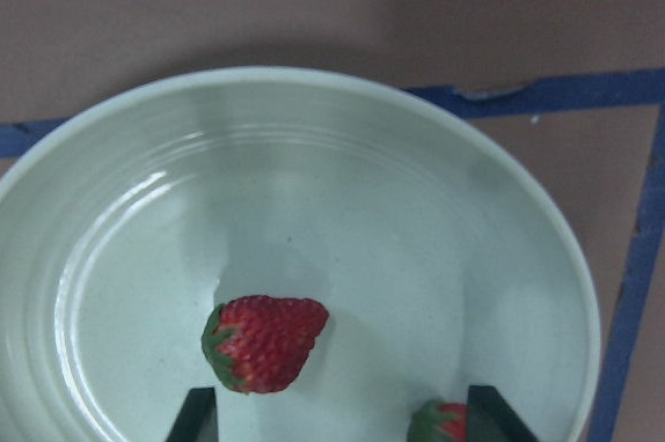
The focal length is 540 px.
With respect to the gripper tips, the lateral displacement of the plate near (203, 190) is 3.9 cm left.
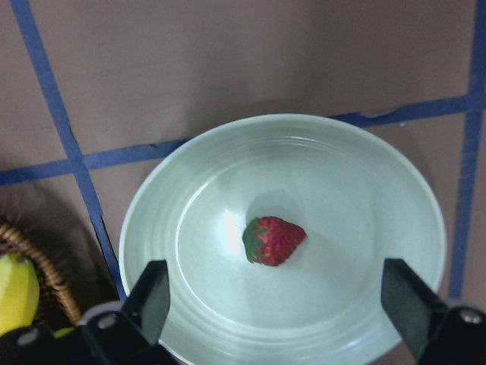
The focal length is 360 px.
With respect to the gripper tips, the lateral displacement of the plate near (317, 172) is 2.7 cm right.
